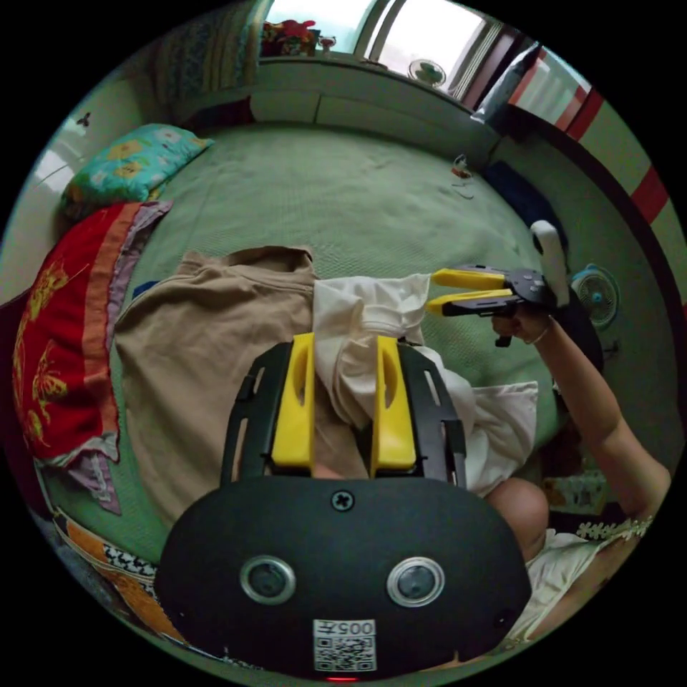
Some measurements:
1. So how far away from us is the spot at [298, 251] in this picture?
0.238 m.
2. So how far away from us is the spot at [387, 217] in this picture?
0.415 m.
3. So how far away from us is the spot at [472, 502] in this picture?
0.044 m.
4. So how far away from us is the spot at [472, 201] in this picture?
0.645 m.
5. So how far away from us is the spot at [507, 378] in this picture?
0.352 m.
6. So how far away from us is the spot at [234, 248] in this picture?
0.303 m.
